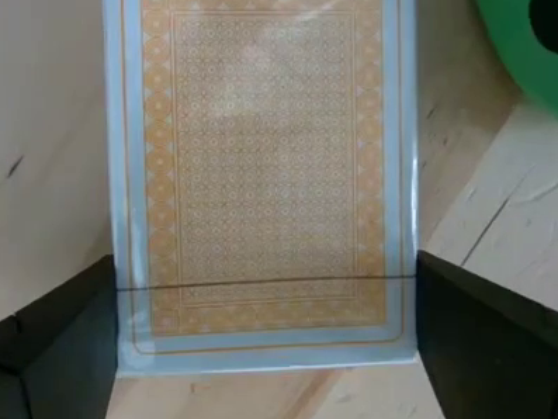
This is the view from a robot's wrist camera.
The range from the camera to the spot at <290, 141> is 9.1 centimetres.
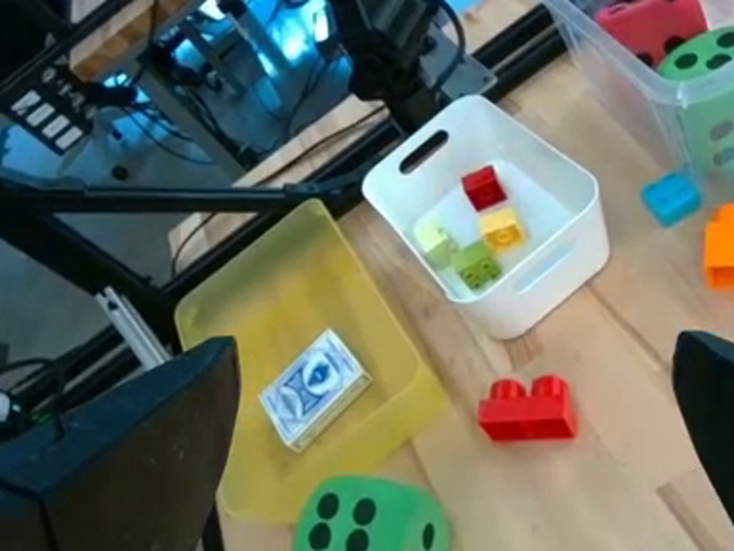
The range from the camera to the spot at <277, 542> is 51.1 centimetres.
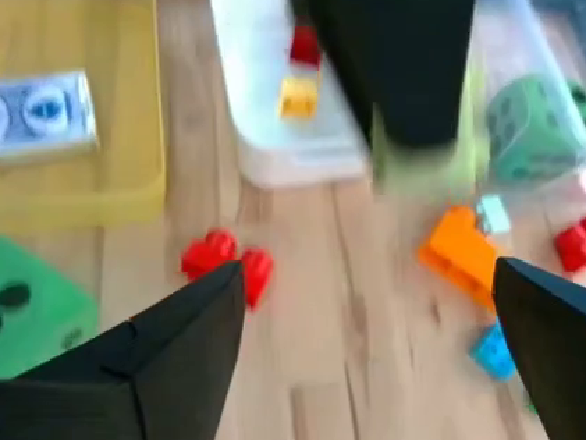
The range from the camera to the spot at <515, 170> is 39.0 centimetres.
